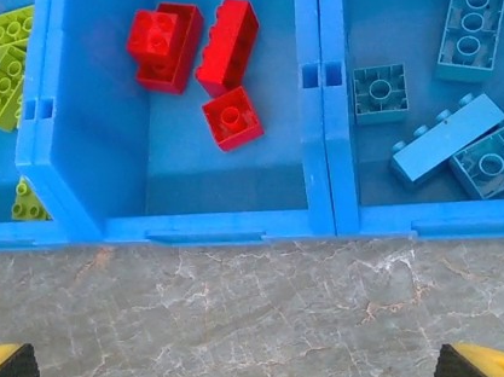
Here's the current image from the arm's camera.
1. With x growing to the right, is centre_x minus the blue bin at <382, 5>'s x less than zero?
yes
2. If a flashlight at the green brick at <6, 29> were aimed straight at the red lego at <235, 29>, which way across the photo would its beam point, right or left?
right
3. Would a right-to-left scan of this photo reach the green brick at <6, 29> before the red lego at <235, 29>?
no
